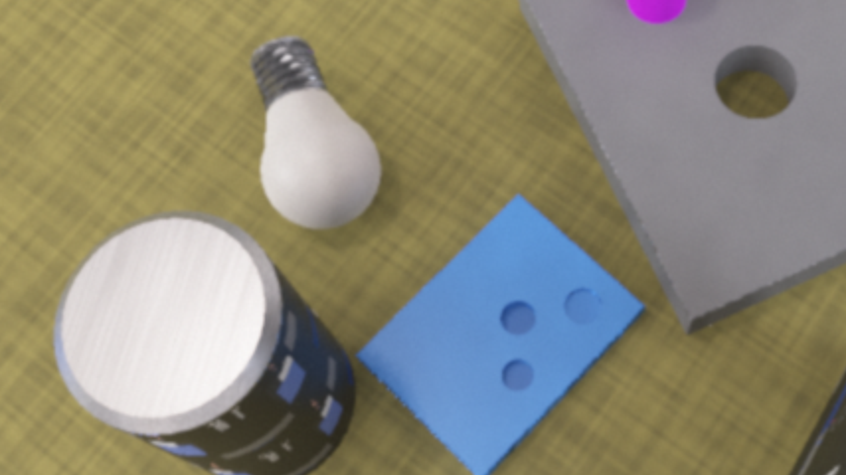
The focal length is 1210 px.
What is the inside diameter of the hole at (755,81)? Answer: around 0.032 m
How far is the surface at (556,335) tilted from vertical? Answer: around 90 deg
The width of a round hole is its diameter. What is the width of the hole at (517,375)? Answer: around 0.012 m
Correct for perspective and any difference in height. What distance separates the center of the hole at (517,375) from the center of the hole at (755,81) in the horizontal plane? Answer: around 0.145 m
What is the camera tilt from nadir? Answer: around 21 deg
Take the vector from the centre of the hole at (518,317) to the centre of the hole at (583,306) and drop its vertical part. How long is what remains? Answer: around 0.025 m
